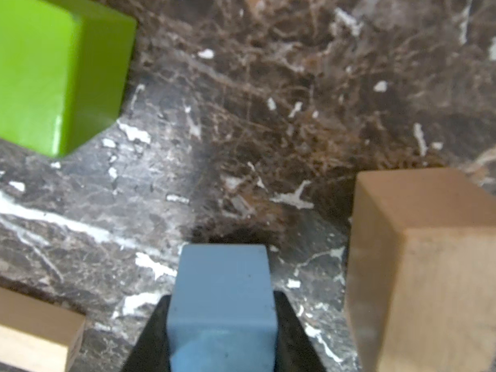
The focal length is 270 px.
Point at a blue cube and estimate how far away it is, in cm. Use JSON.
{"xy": [222, 320], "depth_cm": 7.4}
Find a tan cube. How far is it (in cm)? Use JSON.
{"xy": [442, 247], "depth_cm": 6.2}
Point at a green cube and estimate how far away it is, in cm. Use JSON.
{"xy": [32, 49], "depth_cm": 5.4}
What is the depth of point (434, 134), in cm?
8.3
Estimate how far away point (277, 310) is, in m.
0.083
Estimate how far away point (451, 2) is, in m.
0.070
